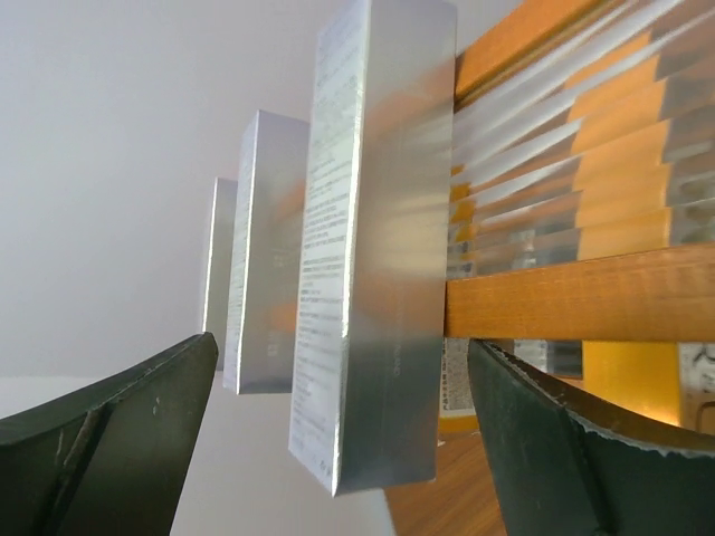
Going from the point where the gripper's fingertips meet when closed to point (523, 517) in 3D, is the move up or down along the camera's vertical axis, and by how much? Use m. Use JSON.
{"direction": "down", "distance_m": 0.031}

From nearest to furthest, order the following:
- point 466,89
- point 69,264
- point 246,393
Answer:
point 466,89, point 246,393, point 69,264

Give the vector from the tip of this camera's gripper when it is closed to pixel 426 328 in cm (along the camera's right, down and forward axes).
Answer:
(2.9, -0.5, 0.1)

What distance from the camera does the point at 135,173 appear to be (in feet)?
1.844

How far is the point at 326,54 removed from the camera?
0.551 ft

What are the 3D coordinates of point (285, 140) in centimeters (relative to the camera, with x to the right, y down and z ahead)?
(-4.9, -8.1, 26.7)

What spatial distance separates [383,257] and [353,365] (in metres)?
0.036

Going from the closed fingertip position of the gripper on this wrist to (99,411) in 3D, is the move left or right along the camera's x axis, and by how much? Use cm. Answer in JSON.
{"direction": "left", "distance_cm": 4.2}

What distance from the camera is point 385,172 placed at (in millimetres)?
143

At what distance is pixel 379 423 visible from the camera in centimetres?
13.9

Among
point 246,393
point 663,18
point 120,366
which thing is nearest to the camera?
point 663,18

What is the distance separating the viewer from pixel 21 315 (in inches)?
23.45

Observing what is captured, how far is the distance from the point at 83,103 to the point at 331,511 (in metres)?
0.673

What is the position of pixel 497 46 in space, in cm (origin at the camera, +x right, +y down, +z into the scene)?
(4.4, -7.4, 14.2)

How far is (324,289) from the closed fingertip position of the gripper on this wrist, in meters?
0.019

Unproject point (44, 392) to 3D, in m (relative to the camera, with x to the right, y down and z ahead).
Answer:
(-0.456, 0.172, 0.611)

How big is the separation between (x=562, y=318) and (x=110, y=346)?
2.228 ft

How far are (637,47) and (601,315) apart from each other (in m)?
0.073

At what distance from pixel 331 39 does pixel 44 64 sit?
1.786 ft

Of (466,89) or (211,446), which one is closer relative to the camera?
(466,89)

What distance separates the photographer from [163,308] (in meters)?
0.620

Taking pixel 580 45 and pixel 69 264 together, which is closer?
pixel 580 45

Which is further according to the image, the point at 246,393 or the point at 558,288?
the point at 246,393

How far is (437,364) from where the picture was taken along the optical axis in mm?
151

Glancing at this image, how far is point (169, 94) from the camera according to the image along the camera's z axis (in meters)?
0.504

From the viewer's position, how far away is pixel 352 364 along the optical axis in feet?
0.444

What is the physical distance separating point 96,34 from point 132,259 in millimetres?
278
